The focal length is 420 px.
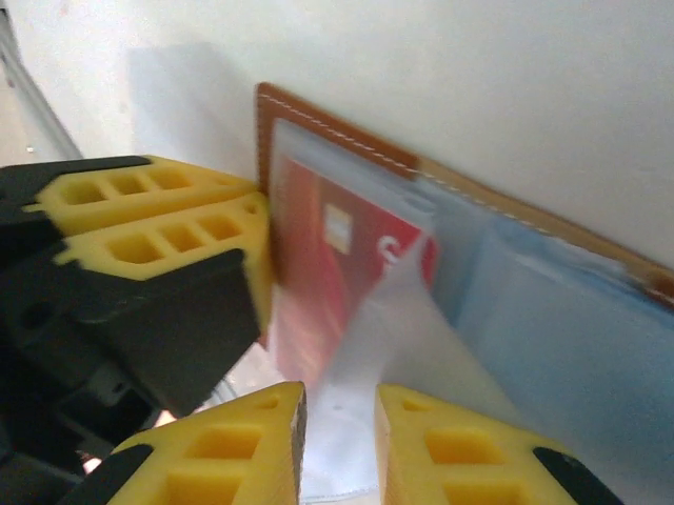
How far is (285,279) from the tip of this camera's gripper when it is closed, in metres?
0.05

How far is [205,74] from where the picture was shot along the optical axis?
140 millimetres

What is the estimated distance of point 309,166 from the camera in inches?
4.17

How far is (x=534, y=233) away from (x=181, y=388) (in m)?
0.09

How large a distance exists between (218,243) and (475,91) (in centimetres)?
6.8

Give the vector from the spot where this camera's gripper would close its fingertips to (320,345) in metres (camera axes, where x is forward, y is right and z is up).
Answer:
(0.034, -0.006, 0.005)

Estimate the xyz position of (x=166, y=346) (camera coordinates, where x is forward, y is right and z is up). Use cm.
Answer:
(9.6, -3.9, -2.2)

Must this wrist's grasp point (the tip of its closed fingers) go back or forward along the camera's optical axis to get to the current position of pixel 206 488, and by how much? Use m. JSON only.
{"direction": "back", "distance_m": 0.035}

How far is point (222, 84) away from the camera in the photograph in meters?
0.14

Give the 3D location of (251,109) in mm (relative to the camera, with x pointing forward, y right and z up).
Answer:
(127, -26, 44)

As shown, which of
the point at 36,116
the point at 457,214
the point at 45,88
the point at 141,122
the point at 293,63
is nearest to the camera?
the point at 457,214

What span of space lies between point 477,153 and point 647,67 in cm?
2.8

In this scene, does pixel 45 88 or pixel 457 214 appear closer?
pixel 457 214

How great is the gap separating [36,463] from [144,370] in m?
0.03

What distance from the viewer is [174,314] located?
92mm

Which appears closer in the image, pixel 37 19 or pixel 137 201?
pixel 137 201

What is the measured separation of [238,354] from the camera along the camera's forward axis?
0.12 m

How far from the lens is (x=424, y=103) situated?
82 mm

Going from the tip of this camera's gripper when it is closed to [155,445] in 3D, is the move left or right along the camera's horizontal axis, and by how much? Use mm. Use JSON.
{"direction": "left", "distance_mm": 29}

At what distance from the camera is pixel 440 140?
3.25 inches

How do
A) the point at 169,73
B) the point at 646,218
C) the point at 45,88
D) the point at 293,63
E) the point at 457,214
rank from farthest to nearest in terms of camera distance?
the point at 45,88 > the point at 169,73 > the point at 293,63 > the point at 457,214 > the point at 646,218

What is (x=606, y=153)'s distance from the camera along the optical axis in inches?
2.44

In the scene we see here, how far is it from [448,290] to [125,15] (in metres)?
0.18

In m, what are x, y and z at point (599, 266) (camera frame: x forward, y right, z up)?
(0.067, 0.043, -0.002)

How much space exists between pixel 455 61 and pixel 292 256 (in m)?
0.07

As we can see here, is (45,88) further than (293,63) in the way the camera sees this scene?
Yes

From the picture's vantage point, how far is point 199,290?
9.5 centimetres
